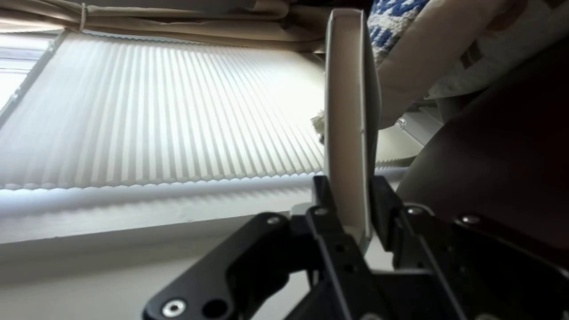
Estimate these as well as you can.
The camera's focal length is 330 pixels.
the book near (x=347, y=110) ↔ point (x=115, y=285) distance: 0.458 m.
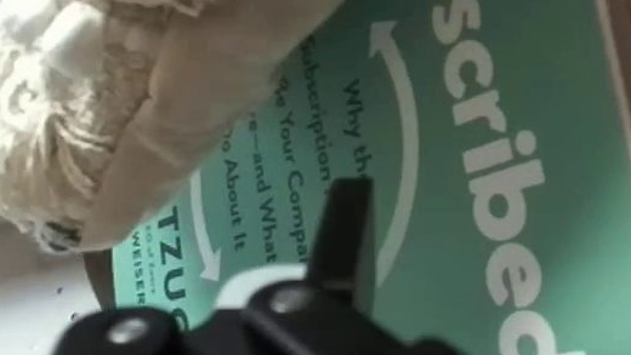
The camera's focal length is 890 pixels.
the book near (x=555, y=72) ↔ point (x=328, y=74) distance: 0.088 m.
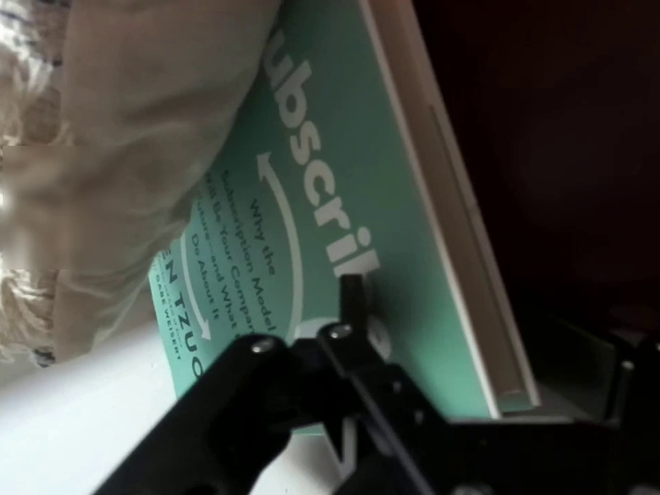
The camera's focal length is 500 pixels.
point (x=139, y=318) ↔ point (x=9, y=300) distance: 0.385 m.
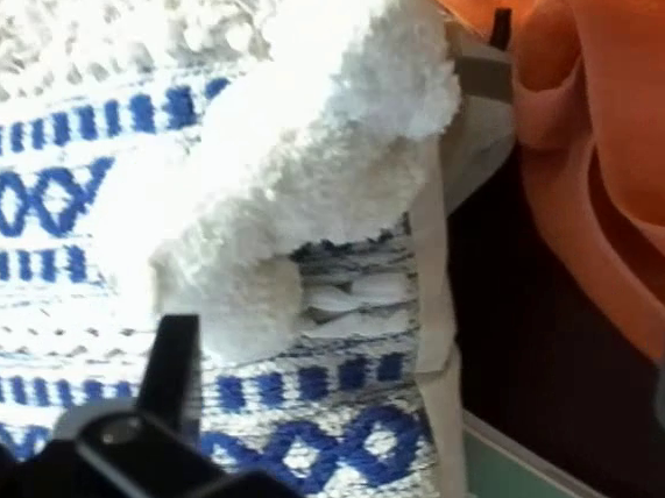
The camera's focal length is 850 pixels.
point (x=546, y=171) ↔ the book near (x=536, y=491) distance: 0.174 m.
